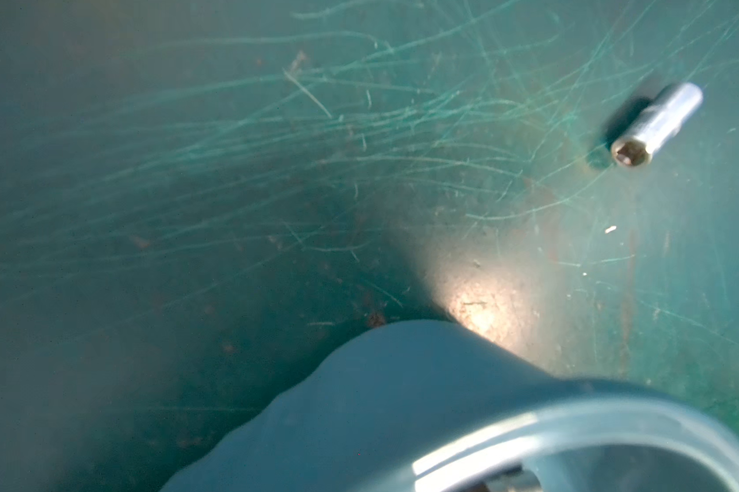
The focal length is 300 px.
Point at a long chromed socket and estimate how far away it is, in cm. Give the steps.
Location: (660, 119)
Opposite edges: (642, 110), (671, 137)
Apparent span = √((671 - 642)² + (137 - 110)²) = 40 px
True span ≈ 1.2 cm
Distance from the camera = focal length · true span / apparent span = 300 · 1.2 / 40 = 9.0 cm
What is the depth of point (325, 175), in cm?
8.1
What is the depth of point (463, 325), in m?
0.099
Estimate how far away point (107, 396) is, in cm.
7.7
